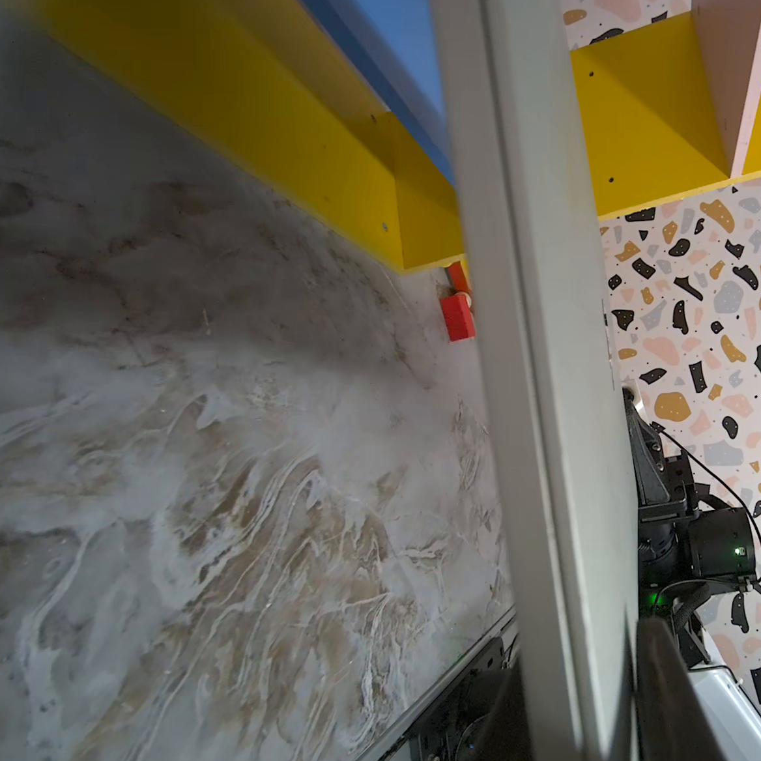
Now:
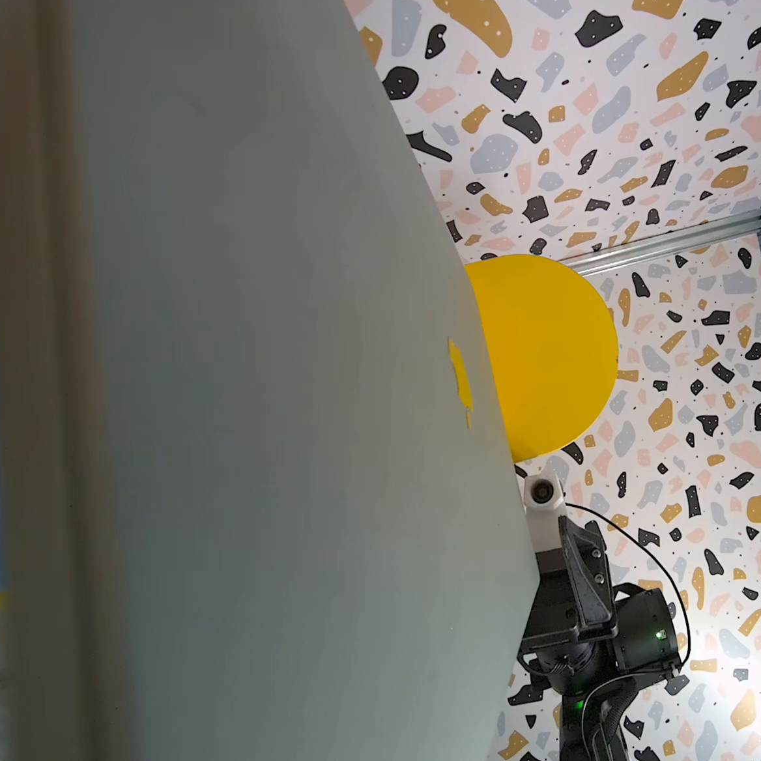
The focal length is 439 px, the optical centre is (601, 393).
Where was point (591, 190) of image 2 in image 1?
out of view
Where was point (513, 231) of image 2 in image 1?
hidden
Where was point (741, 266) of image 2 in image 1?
out of view
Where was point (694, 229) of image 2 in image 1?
out of view
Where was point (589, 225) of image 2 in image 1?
out of view
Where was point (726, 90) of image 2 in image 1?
out of view
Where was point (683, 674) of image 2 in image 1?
out of view
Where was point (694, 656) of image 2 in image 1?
out of view
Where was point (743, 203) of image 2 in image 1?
out of view
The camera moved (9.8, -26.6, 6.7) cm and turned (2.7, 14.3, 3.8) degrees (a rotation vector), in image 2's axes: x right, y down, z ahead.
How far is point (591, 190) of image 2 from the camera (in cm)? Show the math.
In image 1: out of view, so can't triangulate
Depth ≈ 58.8 cm
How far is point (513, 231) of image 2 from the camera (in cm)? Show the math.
In image 1: hidden, so can't triangulate
Depth ≈ 61.4 cm
